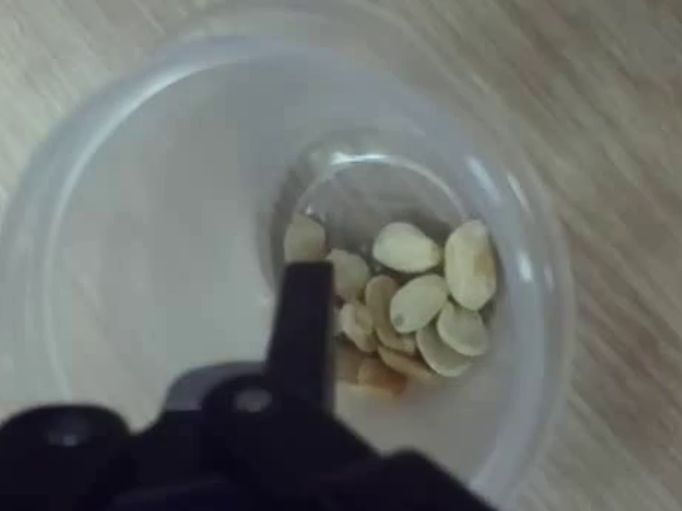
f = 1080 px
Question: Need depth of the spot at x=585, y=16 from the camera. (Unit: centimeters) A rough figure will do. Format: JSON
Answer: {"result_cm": 20}

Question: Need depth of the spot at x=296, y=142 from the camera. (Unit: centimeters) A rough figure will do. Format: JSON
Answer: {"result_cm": 21}

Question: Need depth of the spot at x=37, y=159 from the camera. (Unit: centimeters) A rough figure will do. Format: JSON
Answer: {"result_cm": 25}

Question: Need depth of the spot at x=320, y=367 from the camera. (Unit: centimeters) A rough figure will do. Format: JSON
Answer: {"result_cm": 13}

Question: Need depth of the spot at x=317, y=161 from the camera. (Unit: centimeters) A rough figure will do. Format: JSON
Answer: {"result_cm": 22}

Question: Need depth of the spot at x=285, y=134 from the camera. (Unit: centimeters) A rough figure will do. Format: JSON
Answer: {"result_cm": 21}

